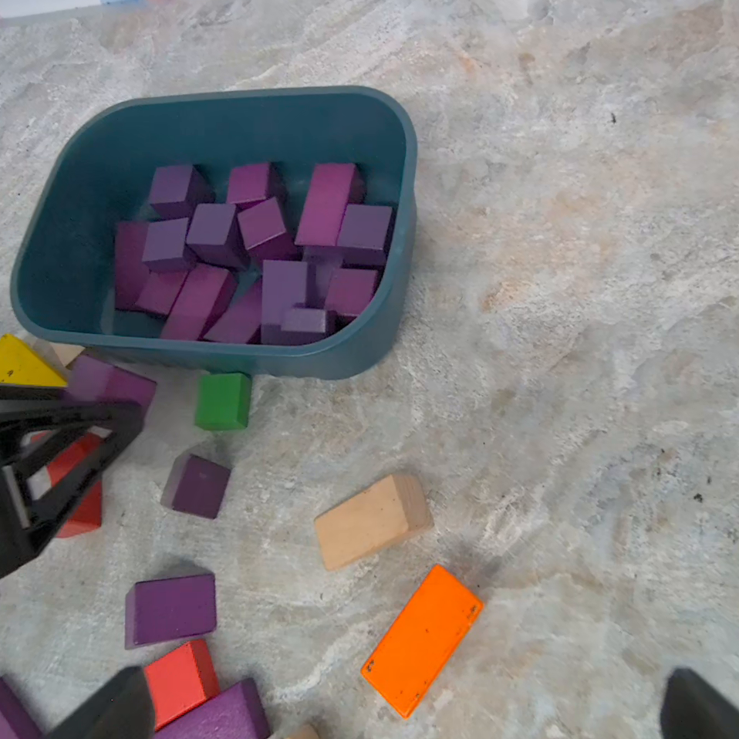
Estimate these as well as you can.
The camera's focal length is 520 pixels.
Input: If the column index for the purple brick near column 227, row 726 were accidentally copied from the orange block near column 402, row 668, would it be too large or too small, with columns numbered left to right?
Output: too large
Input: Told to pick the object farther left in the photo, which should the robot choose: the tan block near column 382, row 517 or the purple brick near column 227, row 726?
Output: the purple brick
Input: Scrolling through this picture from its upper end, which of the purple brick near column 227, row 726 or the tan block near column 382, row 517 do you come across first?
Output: the tan block
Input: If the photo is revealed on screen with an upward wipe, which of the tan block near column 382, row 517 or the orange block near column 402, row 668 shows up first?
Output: the orange block
